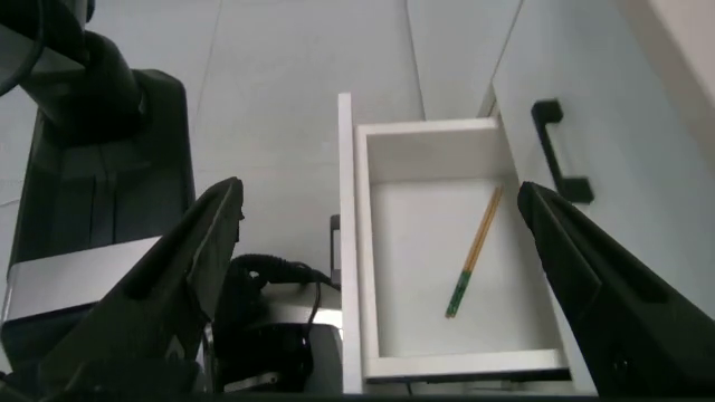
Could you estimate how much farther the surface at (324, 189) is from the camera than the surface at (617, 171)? 0.749 metres
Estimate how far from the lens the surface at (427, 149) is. 0.547 metres
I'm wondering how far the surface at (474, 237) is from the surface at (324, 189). 0.519 metres
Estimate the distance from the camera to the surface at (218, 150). 1.120 metres
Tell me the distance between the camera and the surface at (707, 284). 0.199 metres
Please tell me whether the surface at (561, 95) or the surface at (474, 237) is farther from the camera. The surface at (474, 237)
